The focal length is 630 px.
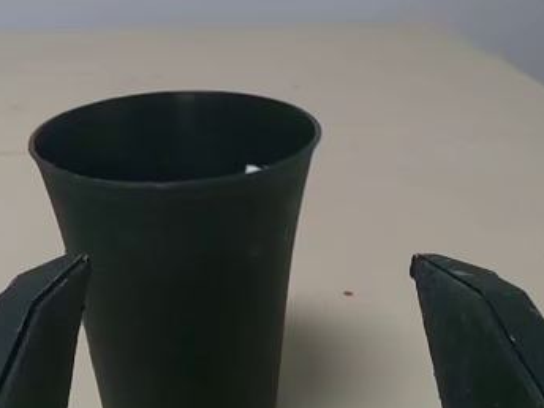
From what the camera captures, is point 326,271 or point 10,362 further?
point 326,271

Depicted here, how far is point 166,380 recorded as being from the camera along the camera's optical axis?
0.180 metres

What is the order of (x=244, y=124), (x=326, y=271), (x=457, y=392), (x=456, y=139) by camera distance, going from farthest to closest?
(x=456, y=139) > (x=326, y=271) > (x=244, y=124) > (x=457, y=392)

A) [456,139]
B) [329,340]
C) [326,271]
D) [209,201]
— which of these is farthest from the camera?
[456,139]

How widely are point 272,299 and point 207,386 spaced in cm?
3.2

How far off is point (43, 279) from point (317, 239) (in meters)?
0.273

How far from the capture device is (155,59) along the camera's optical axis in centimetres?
82.1

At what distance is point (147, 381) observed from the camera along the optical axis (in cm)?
18.1

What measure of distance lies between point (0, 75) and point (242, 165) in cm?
65.2

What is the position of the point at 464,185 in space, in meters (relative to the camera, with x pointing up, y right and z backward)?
(0.012, 0.128, -0.444)

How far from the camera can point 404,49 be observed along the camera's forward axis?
33.79 inches

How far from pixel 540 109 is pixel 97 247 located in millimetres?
543

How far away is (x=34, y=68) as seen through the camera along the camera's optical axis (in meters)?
0.780

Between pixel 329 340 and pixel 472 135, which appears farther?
pixel 472 135

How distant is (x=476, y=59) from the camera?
2.638 feet

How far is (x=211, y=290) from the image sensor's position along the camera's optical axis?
16.6 centimetres

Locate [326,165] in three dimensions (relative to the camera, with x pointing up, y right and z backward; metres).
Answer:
(0.029, 0.039, -0.476)

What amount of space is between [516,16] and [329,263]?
1216 mm

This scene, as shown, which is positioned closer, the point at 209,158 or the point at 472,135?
the point at 209,158

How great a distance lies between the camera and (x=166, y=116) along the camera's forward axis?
8.52 inches

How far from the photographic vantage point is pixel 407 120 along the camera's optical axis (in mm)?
576

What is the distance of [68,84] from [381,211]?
444 mm

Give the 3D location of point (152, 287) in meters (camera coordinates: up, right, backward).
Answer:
(-0.022, -0.031, -0.162)
